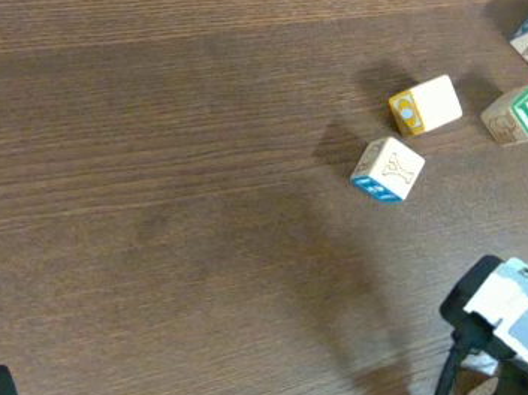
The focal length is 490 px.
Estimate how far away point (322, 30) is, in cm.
33.6
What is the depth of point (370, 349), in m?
0.338
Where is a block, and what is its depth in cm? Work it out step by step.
Pixel: (389, 165)
Edge pixels: (372, 197), (402, 143)
Span in pixels = sqrt((402 - 372)^2 + (197 - 143)^2) = 62 px
Physical span: about 4.0 cm
Depth = focal length * physical span / span in pixels = 490 * 4.0 / 62 = 31.6 cm
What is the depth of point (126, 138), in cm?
30.5
